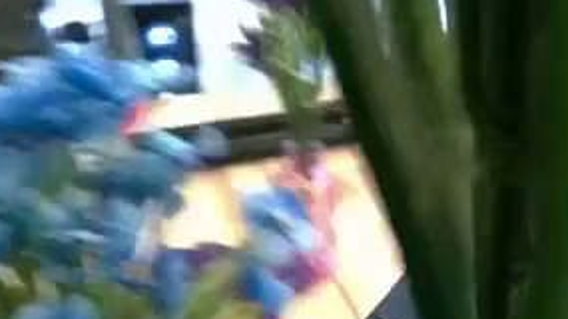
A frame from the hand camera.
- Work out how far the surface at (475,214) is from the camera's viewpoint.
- About 2.3in
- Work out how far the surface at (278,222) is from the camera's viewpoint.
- About 10.6in
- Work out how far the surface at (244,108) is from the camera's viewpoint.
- About 33.5in
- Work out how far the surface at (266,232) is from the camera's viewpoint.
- About 10.5in
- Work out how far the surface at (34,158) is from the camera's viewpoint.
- About 9.1in
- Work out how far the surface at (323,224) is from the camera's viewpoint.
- About 23.7in
